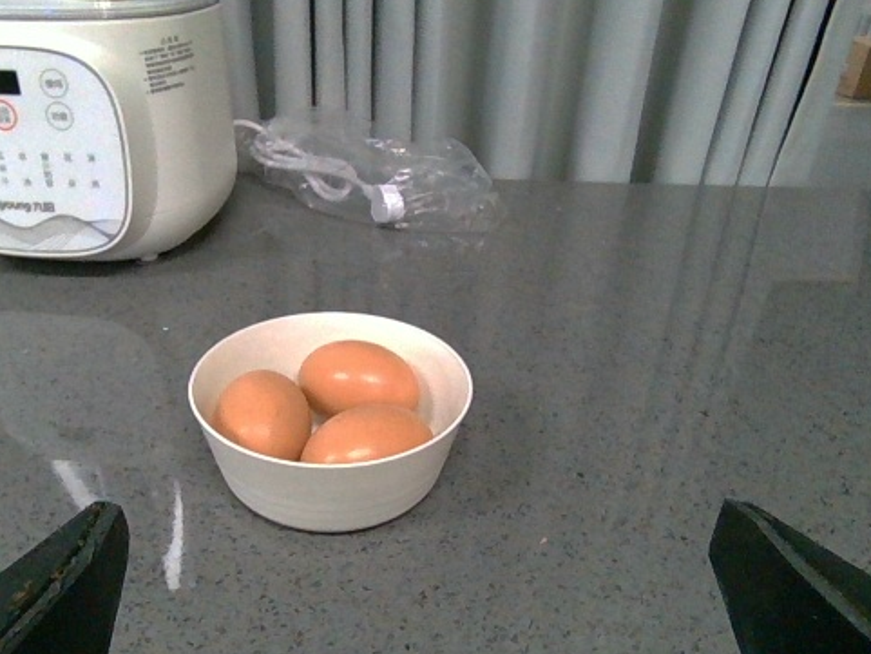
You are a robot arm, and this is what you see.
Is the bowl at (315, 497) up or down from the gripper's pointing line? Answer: Shift down.
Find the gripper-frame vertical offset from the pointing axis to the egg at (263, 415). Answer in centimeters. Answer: Go 9.6 centimeters down.
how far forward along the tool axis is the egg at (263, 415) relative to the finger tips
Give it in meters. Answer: 0.167 meters or so.
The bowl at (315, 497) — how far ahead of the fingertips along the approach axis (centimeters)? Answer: 13.1 centimeters or so.
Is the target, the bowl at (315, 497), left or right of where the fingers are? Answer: I'm going with left.
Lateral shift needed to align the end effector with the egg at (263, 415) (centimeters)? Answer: Roughly 4.2 centimeters to the left.
